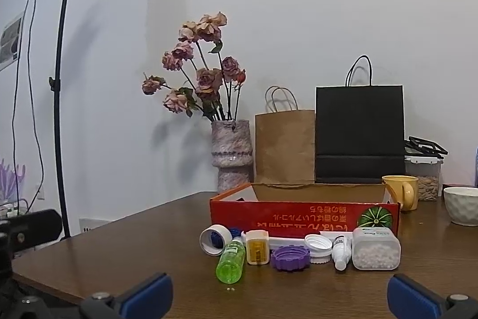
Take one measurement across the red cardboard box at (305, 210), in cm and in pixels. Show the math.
True size ≈ 32.9 cm
Opposite edges: (210, 210), (399, 211)
Size in pixels = √((399 − 210)² + (211 − 210)²) = 189 px
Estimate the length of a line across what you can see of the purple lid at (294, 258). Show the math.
True size ≈ 5.4 cm
Opposite edges: (270, 258), (310, 258)
Size in pixels = 310 − 270 = 40 px
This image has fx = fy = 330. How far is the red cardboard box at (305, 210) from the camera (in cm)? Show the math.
Depth = focal length × true size ÷ size in pixels = 330 × 32.9 ÷ 189 = 57.4 cm
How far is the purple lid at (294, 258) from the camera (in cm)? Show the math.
Depth = focal length × true size ÷ size in pixels = 330 × 5.4 ÷ 40 = 44.6 cm
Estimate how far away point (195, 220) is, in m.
0.742
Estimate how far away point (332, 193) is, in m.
0.765
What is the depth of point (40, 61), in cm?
139.2
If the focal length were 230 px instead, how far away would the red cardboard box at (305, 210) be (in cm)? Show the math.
Depth = focal length × true size ÷ size in pixels = 230 × 32.9 ÷ 189 = 40.0 cm
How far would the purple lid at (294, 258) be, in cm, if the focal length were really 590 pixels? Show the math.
Depth = focal length × true size ÷ size in pixels = 590 × 5.4 ÷ 40 = 79.7 cm
